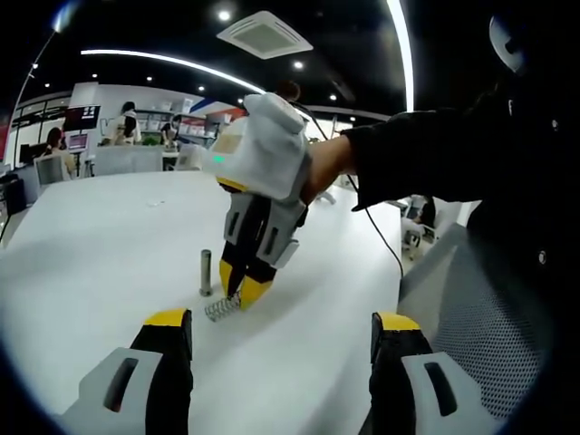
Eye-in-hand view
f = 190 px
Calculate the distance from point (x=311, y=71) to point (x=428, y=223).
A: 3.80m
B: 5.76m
A
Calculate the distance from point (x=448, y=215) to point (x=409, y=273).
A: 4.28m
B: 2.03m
A
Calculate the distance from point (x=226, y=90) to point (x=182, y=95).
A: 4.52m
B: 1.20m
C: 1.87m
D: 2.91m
B
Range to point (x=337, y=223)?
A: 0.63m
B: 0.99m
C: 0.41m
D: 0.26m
A
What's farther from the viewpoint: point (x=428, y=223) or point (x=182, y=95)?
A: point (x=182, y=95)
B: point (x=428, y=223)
A
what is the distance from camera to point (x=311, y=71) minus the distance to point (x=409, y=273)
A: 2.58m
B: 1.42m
A
